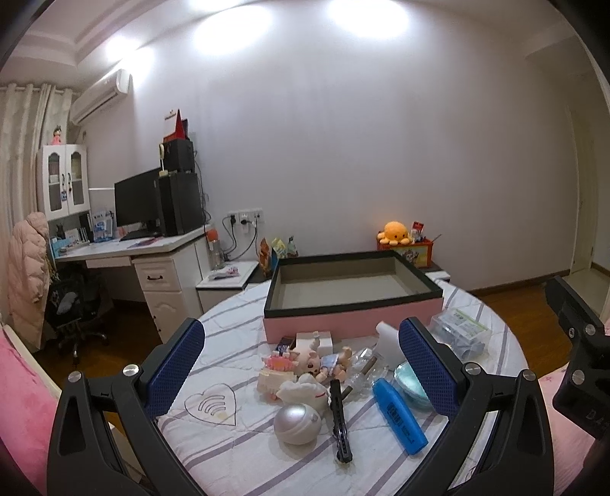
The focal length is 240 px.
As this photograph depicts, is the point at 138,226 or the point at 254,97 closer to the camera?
the point at 254,97

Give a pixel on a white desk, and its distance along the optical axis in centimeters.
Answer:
[153,248], 104.4 centimeters

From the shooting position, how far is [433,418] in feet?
0.54

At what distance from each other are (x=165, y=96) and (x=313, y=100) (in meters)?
1.16

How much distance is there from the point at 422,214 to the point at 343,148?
2.237ft

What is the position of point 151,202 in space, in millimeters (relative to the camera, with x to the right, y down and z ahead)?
(-1012, -332, 1363)

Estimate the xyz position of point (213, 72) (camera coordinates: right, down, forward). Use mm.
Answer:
(-617, -1287, 1246)

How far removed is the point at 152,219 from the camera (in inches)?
54.83

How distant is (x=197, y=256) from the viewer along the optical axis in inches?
51.72

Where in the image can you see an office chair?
[73, 305]

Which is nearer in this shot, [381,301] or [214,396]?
[214,396]

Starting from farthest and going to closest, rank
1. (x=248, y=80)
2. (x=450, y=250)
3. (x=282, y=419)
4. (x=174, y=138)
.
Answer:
1. (x=450, y=250)
2. (x=248, y=80)
3. (x=174, y=138)
4. (x=282, y=419)

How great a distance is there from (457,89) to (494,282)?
62.52 inches

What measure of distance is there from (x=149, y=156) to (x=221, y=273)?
1130 millimetres

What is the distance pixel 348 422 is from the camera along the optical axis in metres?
0.19

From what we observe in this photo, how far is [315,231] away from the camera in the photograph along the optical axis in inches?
59.54

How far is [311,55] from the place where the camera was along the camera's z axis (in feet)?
3.86

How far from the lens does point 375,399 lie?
210 millimetres

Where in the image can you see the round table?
(214, 450)

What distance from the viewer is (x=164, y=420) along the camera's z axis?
0.18 m

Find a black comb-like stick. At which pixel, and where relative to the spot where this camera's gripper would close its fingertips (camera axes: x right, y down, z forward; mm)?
(338, 420), offset (38, 126, 49)

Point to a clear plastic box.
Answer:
[459, 332]

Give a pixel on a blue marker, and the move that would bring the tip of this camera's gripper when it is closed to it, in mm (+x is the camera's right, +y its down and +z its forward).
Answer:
[398,416], offset (96, 123, 39)
